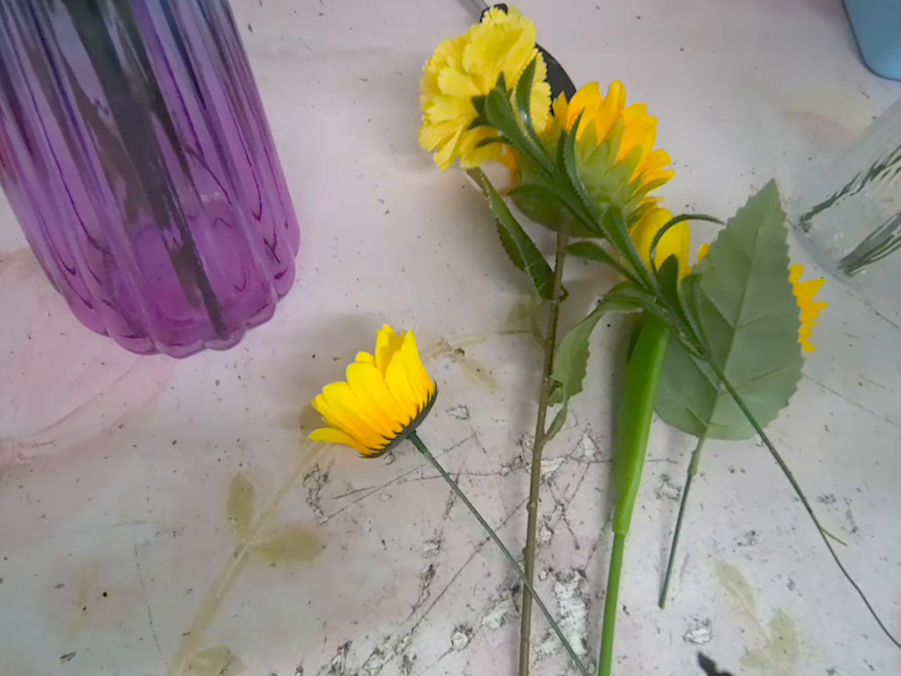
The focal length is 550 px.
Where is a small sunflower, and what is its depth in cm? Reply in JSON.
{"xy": [372, 409], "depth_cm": 21.2}
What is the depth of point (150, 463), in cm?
23.8
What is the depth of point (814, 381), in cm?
31.2
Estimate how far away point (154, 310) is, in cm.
21.1
